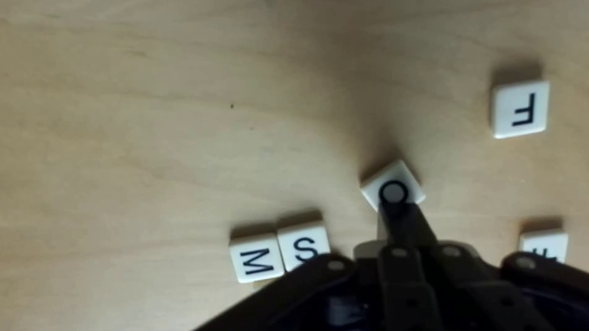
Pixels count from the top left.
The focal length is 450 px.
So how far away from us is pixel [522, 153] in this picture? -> The depth is 17 cm.
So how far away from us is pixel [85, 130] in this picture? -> The depth is 16 cm.
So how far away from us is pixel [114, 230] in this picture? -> The depth is 17 cm.
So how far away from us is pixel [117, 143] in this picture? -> The depth is 16 cm.
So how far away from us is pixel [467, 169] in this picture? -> The depth is 17 cm.
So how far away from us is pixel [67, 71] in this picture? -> The depth is 15 cm.
